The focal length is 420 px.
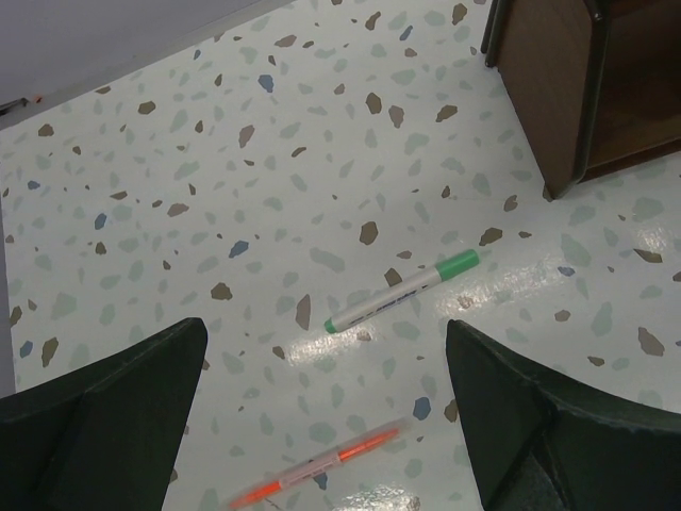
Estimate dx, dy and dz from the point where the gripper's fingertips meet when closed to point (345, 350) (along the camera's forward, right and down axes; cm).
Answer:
(16.4, 0.7, 4.4)

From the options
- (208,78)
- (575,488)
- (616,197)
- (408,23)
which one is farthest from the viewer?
(208,78)

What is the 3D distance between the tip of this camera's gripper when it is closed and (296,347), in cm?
18.0

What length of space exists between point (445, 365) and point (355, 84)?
24.1 cm

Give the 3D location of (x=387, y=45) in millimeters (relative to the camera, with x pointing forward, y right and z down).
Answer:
(356, 35, -184)

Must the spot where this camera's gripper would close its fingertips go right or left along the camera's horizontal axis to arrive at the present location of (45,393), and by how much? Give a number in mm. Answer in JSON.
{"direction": "left", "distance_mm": 51}

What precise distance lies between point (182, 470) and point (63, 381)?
0.909ft

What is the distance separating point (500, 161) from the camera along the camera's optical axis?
0.316 m

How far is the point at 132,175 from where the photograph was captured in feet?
1.261

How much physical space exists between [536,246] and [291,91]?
0.243 meters

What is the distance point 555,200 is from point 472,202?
0.193 feet

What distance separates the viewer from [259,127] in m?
0.366

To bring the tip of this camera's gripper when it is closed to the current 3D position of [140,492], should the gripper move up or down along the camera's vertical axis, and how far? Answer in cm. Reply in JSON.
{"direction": "down", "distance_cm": 3.3}

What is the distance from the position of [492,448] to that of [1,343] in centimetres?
45.1

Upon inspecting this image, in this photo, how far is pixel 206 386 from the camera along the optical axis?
12.95 inches

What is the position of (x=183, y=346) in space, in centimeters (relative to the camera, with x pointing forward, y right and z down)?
(12.6, -5.0, 2.7)

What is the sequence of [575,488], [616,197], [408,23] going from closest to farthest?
[575,488] → [616,197] → [408,23]

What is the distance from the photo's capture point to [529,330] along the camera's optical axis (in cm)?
28.8

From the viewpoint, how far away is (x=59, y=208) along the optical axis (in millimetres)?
395

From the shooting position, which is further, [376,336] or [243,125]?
[243,125]

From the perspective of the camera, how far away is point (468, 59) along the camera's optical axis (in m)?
0.338

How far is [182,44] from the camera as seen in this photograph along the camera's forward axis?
411 millimetres

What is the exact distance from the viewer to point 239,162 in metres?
0.363

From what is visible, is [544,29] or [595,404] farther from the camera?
[544,29]

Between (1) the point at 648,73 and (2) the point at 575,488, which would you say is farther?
(1) the point at 648,73

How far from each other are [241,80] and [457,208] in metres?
0.230

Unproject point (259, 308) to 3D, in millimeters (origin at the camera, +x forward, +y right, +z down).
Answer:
(333, -71, 39)
